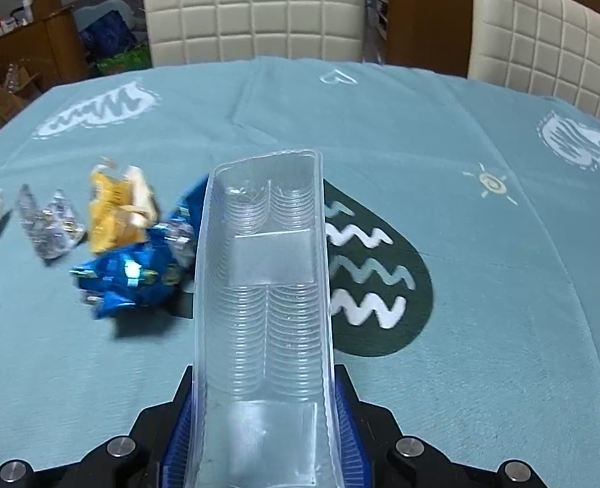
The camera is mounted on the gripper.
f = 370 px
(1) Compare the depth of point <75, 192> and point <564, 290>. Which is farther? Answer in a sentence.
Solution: Of point <75, 192> and point <564, 290>, the more remote from the camera is point <75, 192>.
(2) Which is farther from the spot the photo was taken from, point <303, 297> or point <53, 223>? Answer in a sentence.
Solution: Given point <303, 297> and point <53, 223>, the farther one from the lens is point <53, 223>.
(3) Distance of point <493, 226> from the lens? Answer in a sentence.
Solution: The distance from the camera to point <493, 226> is 23.2 centimetres.
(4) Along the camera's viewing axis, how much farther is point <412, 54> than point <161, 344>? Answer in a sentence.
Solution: How much farther point <412, 54> is than point <161, 344> from the camera: 144.7 centimetres.
